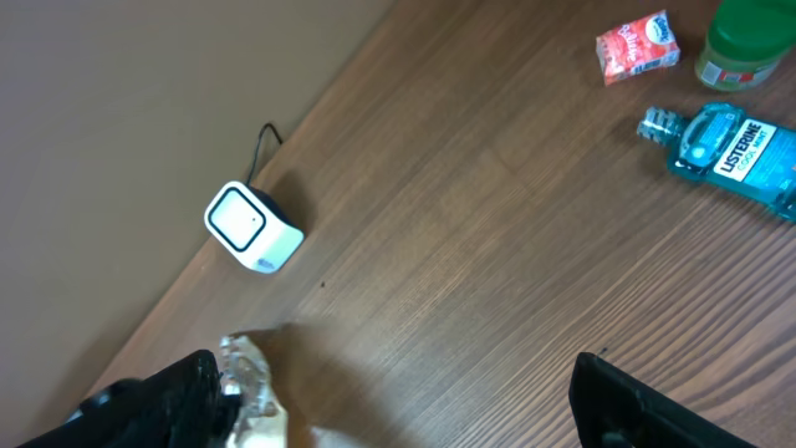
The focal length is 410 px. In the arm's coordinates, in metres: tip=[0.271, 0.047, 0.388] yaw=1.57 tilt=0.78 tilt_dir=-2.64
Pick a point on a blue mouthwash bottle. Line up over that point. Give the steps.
Blue mouthwash bottle: pixel (734, 151)
Spot straight below the gripper: (550, 331)
Offset right in the picture ≈ 0.179 m
Offset up in the picture ≈ 0.168 m
Picture right, in the arm's axes = (cos(yaw), sin(yaw)) = (cos(1.57), sin(1.57)) = (0.001, 1.000)
Picture up, in the arm's axes = (-sin(yaw), cos(yaw)) = (-1.000, 0.001)
Move = offset right × picture right + offset up × picture up = 0.179 × (0.001, 1.000) + 0.168 × (-1.000, 0.001) = (-0.168, 0.179) m
Goal = tip + move = (0.271, 0.047) + (-0.168, 0.179) = (0.103, 0.226) m
Distance to move = √((-0.168)² + 0.179²) = 0.245 m
Lined up to begin with (within 0.02 m)? 0.245 ≥ 0.02, so no
